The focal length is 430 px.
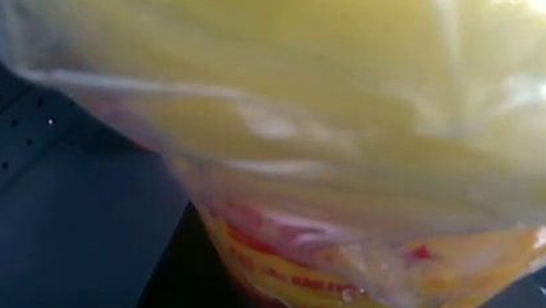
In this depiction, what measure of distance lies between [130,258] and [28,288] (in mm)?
65

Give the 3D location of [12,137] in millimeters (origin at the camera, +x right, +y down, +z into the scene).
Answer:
(-194, -12, 333)

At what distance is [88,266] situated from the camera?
299 millimetres

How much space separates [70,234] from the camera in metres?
0.313

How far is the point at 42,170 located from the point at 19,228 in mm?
51

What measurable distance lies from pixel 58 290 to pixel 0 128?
0.126 metres

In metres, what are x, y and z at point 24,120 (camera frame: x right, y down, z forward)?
(-0.188, -0.025, 0.338)

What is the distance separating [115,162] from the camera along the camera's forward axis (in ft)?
1.156

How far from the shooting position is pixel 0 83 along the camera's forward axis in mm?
311

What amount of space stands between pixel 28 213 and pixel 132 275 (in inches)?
3.80

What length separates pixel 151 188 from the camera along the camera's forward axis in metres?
0.338

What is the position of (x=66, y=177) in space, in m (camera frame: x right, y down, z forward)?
(-0.159, 0.018, 0.343)

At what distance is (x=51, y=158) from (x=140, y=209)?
0.092 metres

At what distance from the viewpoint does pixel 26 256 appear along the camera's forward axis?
303 millimetres

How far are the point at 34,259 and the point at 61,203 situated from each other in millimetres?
44

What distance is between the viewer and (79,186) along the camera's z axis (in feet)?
1.107

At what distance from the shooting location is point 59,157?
35.5 cm

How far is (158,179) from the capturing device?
13.59 inches
